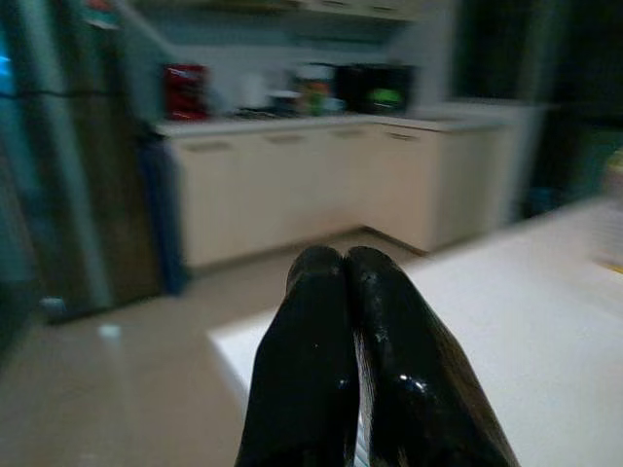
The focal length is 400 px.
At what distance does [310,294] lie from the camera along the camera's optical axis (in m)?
0.073

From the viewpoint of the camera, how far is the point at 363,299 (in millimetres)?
74

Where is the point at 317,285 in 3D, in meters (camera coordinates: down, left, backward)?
(0.011, -0.001, -0.076)

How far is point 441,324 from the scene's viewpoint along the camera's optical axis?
7.0cm

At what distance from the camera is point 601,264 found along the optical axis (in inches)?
17.51

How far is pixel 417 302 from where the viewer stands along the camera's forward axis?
0.072 metres

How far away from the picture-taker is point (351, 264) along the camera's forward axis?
0.088 m

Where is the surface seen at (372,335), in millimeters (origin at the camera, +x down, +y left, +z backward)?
(18, -10, -67)

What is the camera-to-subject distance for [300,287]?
0.076 m

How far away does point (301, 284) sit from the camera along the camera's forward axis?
7.7 cm

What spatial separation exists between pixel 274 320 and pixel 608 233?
0.490 m

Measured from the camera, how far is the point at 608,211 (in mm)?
430

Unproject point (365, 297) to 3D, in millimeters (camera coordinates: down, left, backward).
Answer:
(13, -10, -74)
